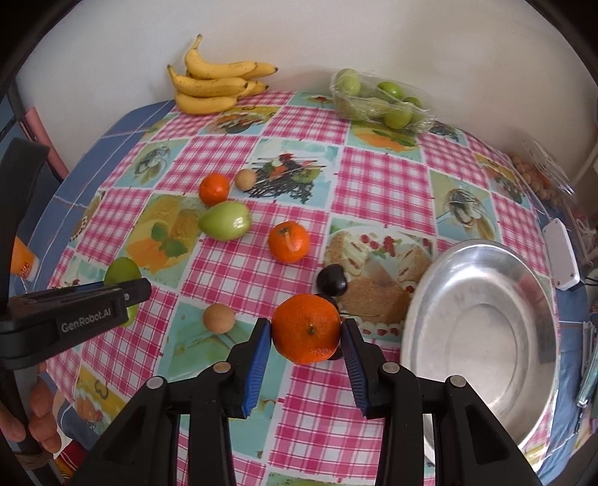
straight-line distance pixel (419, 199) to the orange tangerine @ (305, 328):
22.8 cm.
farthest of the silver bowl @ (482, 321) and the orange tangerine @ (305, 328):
The silver bowl.
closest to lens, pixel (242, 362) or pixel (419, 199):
Pixel (242, 362).
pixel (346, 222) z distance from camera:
23.3 cm.
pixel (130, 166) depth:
30.1 cm.
